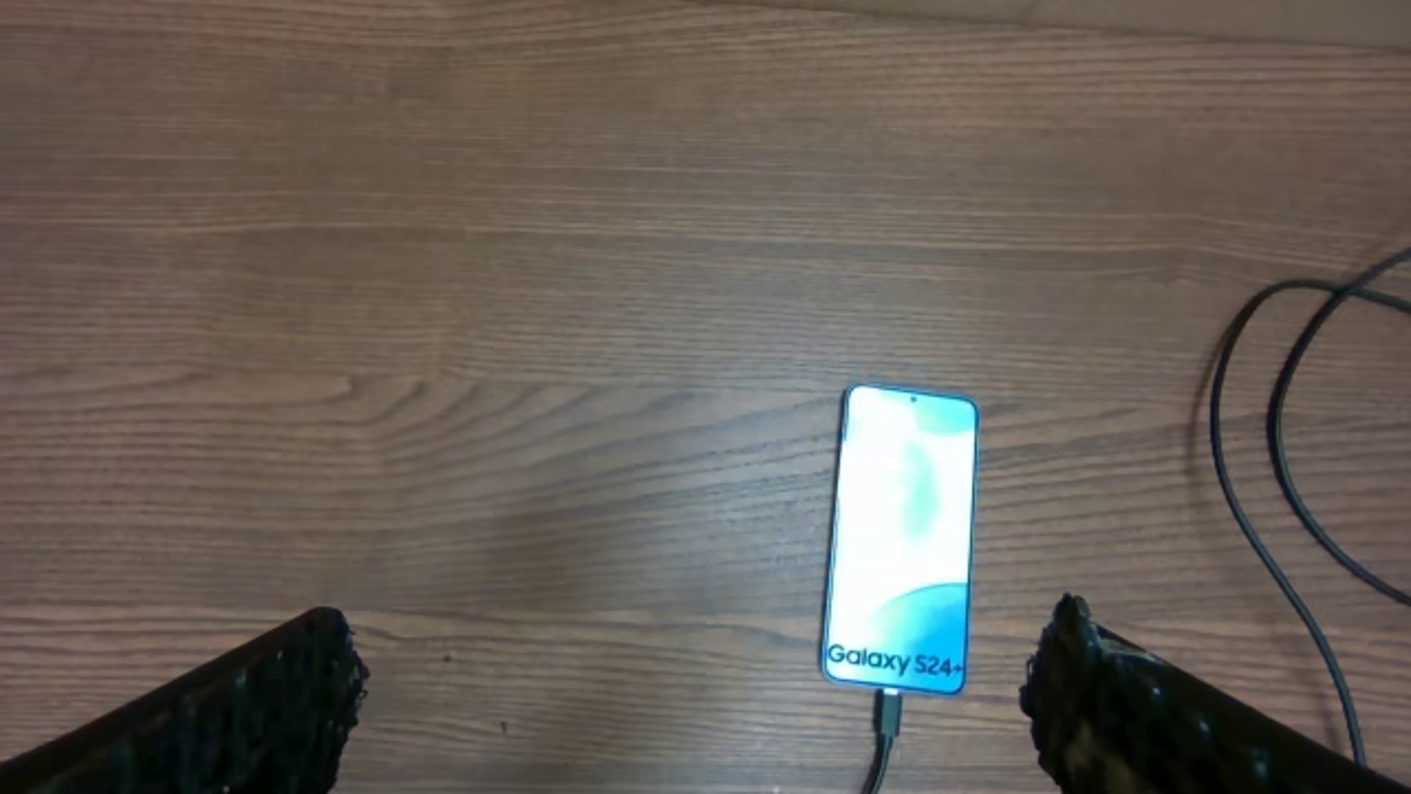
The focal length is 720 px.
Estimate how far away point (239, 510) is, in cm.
37.2
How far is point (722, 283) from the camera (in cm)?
41.6
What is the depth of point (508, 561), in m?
0.38
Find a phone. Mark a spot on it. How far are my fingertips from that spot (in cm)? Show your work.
Where the fingertips would meet: pixel (699, 651), depth ≈ 9.5 cm
Phone: pixel (909, 451), depth ≈ 39.3 cm
Ahead = object depth - fingertip depth = 39.3 - 9.5 = 29.8 cm
Right of the fingertips ≈ 11.2 cm
Down from the fingertips ≈ -0.5 cm
Total distance = √(ahead² + right² + down²) = √(29.8² + 11.2² + (-0.5)²) = 31.8 cm
